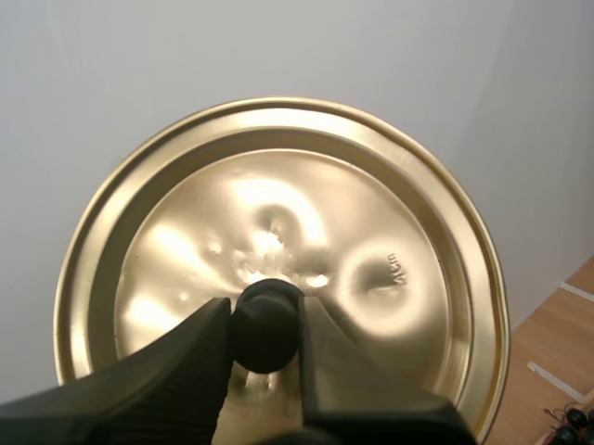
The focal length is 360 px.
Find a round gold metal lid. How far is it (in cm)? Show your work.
Position in the image: (303, 192)
Edges: (79, 225), (502, 285)
Size in pixels = sqrt((502 - 79)**2 + (285 - 225)**2) = 427 px
Physical size ~ 16.2 cm
Depth = focal length * physical size / size in pixels = 360 * 16.2 / 427 = 13.7 cm
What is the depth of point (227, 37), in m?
0.31
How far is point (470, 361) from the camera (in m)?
0.13
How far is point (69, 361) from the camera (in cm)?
14.2
